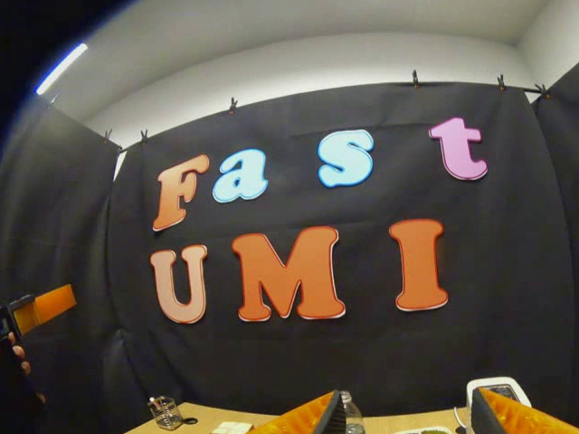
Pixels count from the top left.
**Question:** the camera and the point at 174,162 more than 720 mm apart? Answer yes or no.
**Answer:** yes

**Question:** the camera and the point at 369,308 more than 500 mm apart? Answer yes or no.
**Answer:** yes

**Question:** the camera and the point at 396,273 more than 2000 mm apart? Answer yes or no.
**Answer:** no

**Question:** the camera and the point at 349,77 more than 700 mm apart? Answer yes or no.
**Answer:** yes

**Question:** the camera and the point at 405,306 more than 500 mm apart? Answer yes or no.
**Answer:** yes

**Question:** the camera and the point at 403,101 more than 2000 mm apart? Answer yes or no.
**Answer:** no

